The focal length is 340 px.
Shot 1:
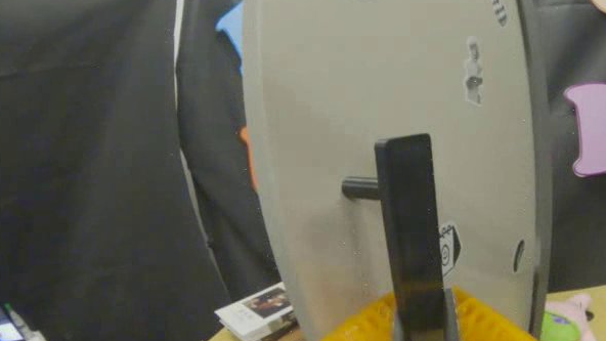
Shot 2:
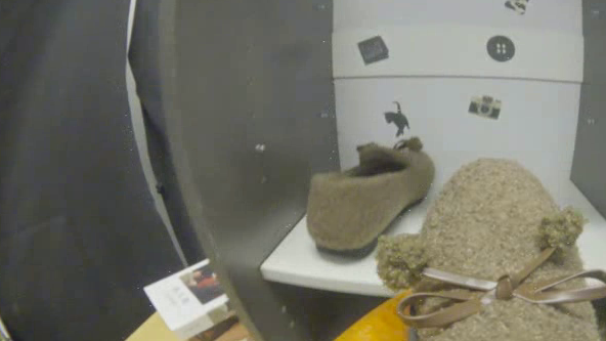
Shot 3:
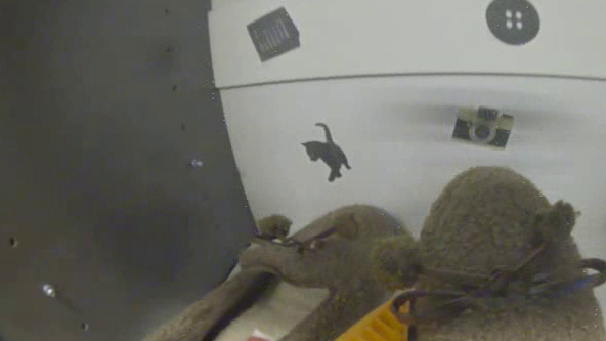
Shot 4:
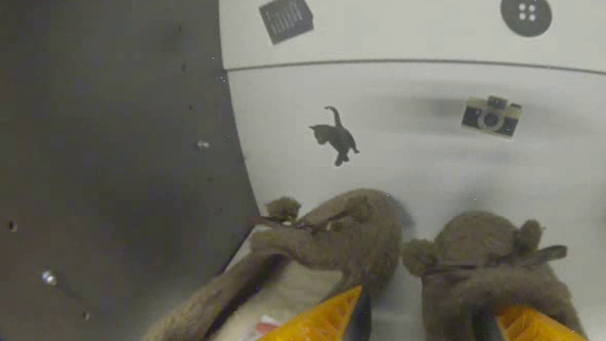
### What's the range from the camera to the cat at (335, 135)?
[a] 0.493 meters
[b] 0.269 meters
[b] 0.269 meters

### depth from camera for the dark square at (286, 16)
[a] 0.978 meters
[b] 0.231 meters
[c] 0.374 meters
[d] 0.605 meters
[b] 0.231 meters

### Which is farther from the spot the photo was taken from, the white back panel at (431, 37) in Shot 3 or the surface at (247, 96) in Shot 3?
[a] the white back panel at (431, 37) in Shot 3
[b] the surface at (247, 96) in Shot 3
[b] the surface at (247, 96) in Shot 3

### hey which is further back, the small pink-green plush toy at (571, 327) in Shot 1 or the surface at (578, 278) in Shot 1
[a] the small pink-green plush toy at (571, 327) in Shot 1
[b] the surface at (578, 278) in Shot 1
[b] the surface at (578, 278) in Shot 1

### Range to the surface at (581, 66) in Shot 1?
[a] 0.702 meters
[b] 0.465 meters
[a] 0.702 meters

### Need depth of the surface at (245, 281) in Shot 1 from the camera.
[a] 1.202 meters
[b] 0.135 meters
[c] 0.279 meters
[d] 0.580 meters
[a] 1.202 meters

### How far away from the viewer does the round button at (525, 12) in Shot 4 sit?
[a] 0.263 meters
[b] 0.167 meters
[b] 0.167 meters

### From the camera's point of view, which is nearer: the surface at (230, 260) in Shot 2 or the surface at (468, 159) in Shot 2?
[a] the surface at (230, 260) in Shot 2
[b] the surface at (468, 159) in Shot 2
[a] the surface at (230, 260) in Shot 2

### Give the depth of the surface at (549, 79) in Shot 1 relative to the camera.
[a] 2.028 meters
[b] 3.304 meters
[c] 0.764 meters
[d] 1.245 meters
[c] 0.764 meters

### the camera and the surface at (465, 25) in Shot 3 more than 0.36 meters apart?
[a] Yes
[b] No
[b] No

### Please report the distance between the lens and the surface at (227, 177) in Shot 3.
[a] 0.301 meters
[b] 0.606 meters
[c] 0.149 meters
[a] 0.301 meters

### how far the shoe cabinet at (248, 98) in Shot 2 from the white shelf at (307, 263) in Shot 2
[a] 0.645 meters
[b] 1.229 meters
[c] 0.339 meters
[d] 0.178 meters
[d] 0.178 meters

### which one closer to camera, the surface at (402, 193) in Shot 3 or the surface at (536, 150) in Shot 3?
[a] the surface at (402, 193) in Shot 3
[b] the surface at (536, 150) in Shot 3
[b] the surface at (536, 150) in Shot 3

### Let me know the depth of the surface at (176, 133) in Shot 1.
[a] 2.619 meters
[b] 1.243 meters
[b] 1.243 meters

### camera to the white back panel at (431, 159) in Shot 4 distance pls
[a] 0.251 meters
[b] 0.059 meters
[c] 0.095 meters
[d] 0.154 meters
[a] 0.251 meters

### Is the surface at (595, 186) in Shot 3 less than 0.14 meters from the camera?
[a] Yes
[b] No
[b] No

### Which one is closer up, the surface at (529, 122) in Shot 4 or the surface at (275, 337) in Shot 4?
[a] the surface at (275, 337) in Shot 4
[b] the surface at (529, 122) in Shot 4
[a] the surface at (275, 337) in Shot 4

